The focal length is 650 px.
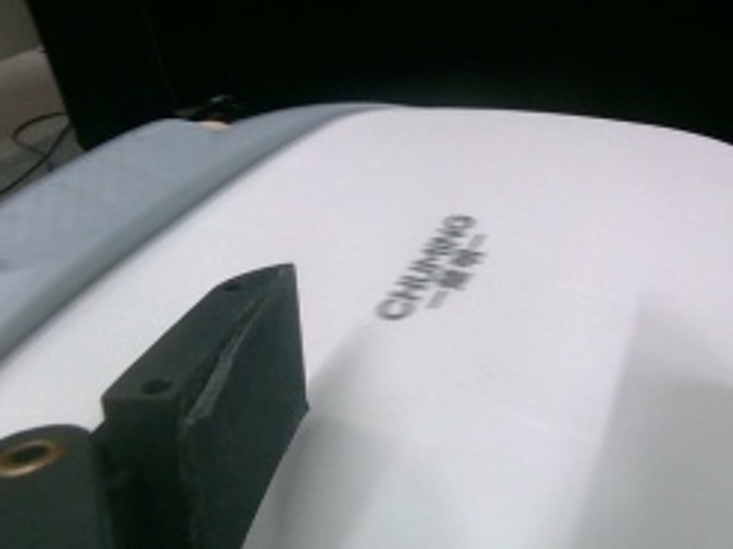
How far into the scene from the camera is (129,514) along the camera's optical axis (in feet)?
0.237

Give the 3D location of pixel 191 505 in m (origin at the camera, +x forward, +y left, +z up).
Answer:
(0.071, 0.018, -0.024)

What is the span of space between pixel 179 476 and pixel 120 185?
12.3cm

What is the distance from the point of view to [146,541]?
0.073 meters

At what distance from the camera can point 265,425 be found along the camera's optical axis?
8.9 centimetres

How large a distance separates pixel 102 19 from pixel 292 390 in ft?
5.183

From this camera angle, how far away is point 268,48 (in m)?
1.426

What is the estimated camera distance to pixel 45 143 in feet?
6.327

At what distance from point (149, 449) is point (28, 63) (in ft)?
6.730

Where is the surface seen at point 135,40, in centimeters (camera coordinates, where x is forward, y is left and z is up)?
(153.9, 51.4, 53.2)

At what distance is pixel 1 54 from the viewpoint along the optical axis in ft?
5.655

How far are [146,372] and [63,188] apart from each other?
0.117 m

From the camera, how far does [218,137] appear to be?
197 mm

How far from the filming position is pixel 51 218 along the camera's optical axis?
166 mm

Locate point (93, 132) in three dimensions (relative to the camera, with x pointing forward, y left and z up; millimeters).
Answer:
(1628, 634, 339)

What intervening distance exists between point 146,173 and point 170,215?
1.4 centimetres

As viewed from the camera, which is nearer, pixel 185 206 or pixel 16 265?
pixel 16 265

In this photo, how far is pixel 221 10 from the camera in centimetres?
144.2
